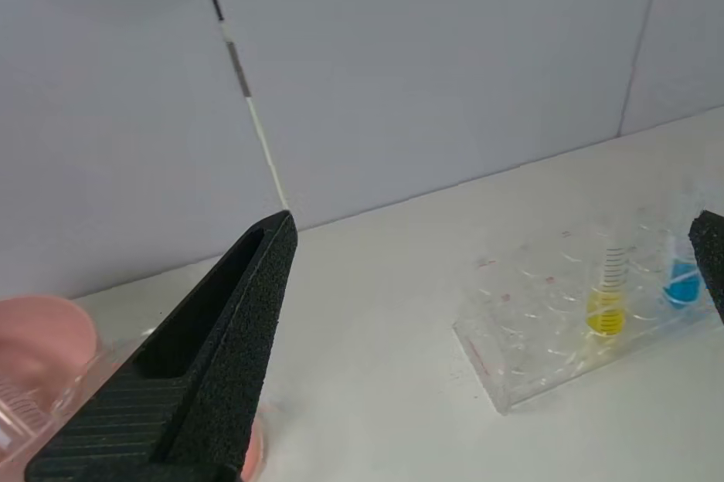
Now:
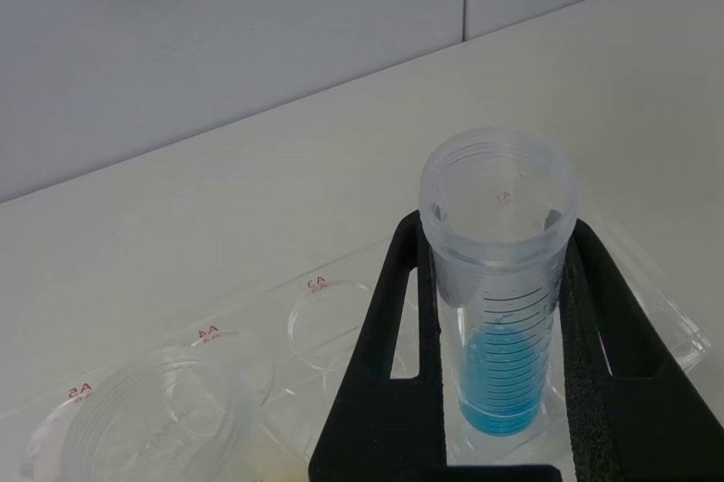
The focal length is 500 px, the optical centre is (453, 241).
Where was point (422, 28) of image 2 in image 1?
[590, 127]
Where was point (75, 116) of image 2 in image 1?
[430, 162]
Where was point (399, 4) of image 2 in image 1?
[582, 114]
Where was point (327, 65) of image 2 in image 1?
[541, 144]
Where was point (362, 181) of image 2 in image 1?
[567, 202]
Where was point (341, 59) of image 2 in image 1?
[548, 141]
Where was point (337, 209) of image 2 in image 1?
[557, 214]
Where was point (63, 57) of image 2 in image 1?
[440, 134]
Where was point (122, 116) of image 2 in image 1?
[447, 164]
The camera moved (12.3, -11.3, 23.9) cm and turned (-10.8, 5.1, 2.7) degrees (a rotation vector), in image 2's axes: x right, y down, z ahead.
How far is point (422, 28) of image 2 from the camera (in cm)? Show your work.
Match in image 1: (590, 127)
Lens distortion: small
Corrected for the turn = (590, 127) rotated by (10.8, -5.1, -2.7) degrees = (542, 20)
Disparity in x = 542 - 422 = 120 px
Pixels from centre = 542 - 453 = 89 px
Depth = (focal length × move right - pixels from centre × move ahead) / disparity = (500 × 12.3 - 89 × 23.9) / 120 = (6150 - 2127.1) / 120 = 4022.9 / 120 = 33.5 cm
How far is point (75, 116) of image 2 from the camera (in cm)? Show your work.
Match in image 1: (430, 162)
Lens distortion: small
Corrected for the turn = (430, 162) rotated by (10.8, -5.1, -2.7) degrees = (376, 62)
Disparity in x = 376 - 75 = 301 px
Pixels from centre = 376 - 453 = -77 px
Depth = (focal length × move right - pixels from centre × move ahead) / disparity = (500 × 12.3 - (-77) × 23.9) / 301 = (6150 - (-1840.3)) / 301 = 7990.3 / 301 = 26.5 cm
